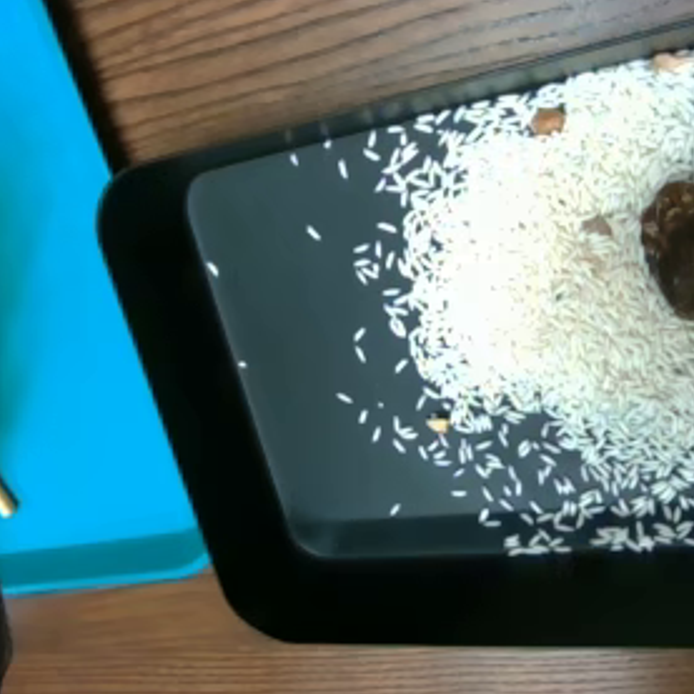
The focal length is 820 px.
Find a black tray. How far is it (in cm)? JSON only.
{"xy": [336, 574], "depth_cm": 33.3}
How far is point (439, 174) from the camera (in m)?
0.269
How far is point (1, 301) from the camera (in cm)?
35.2
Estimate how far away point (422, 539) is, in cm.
32.2
